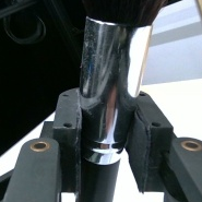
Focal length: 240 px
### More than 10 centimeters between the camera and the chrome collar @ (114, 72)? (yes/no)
No

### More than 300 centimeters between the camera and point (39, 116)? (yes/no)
No

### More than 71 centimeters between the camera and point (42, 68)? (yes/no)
Yes

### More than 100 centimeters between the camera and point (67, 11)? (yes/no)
Yes

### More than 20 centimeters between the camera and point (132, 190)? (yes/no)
Yes

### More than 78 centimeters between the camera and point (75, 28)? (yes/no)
Yes

